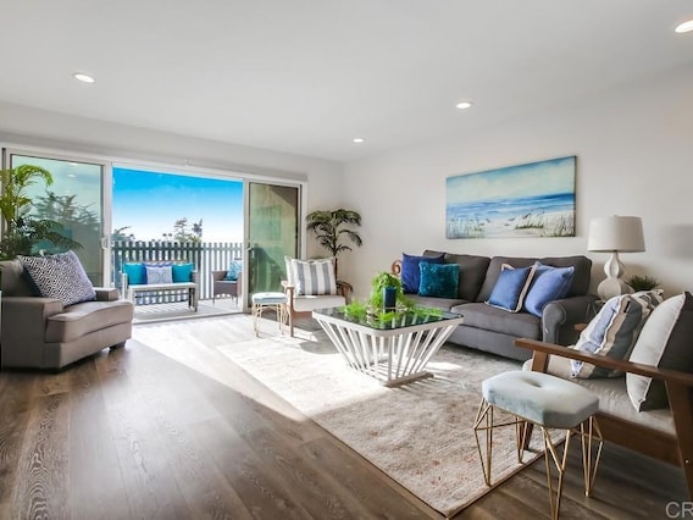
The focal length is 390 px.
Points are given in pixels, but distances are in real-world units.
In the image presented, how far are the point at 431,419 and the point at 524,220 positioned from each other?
259 centimetres

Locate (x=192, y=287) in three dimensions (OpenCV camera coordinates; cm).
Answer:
(-249, 45, 634)

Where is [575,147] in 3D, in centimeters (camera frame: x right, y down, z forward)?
(217, -107, 366)

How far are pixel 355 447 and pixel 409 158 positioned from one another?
164 inches

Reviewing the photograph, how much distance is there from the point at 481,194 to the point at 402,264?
47.6 inches

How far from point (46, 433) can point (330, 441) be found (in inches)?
58.8

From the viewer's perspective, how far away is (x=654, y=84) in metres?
3.14

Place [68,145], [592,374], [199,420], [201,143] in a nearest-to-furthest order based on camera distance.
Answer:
[592,374]
[199,420]
[68,145]
[201,143]

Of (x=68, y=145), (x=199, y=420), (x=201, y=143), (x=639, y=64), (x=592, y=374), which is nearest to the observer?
(x=592, y=374)

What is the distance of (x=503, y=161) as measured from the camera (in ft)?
13.9

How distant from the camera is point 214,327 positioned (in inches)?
185

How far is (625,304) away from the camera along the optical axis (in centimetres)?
171

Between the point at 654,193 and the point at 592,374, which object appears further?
the point at 654,193

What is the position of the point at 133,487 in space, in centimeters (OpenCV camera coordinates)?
(-89, 95, 164)

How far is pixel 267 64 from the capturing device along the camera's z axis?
9.88ft

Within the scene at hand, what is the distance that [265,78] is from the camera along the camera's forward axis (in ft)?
10.8

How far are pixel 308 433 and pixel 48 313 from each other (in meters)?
2.32

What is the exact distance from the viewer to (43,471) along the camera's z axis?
1.74 meters

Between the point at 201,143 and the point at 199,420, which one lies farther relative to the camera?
the point at 201,143

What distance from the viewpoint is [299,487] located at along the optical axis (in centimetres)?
166

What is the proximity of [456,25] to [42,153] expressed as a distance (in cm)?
422

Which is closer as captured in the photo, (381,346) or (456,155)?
(381,346)

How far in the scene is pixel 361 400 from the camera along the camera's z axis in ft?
8.38
